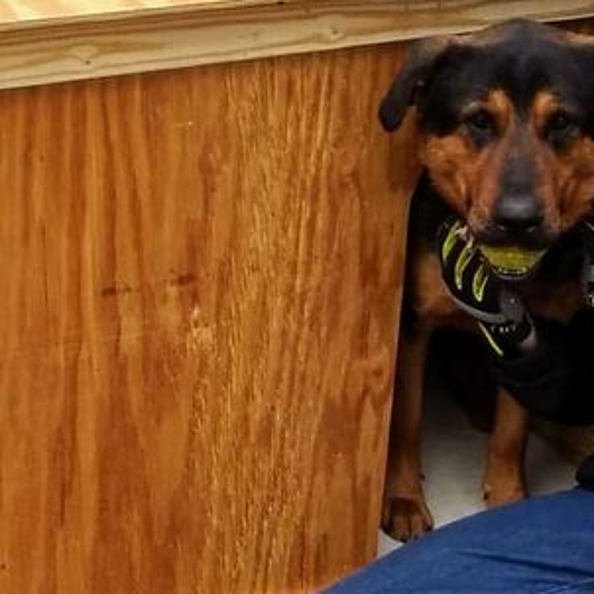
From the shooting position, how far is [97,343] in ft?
11.4

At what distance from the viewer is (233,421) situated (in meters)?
3.68

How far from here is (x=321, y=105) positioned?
11.4ft

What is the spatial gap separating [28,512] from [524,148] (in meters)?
1.06

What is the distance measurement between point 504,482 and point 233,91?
3.98 ft

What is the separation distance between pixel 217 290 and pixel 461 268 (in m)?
0.43

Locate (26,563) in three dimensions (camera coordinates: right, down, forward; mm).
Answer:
(-476, 469, 3599)

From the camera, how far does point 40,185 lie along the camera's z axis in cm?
328

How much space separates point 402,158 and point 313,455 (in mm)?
594

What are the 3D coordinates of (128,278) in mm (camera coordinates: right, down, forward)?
(-282, -31, 3435)

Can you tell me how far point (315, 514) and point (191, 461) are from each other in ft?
1.06

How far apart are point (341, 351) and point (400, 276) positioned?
172 mm

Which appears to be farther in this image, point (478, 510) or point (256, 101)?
point (478, 510)

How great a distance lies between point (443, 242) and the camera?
3.67m

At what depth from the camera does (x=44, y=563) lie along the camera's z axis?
362 centimetres

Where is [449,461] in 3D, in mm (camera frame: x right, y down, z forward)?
(327, 353, 4448)

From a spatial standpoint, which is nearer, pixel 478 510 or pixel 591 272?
pixel 591 272

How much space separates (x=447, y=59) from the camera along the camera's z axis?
3359mm

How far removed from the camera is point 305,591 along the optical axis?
3.95 meters

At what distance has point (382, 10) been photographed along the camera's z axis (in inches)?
135
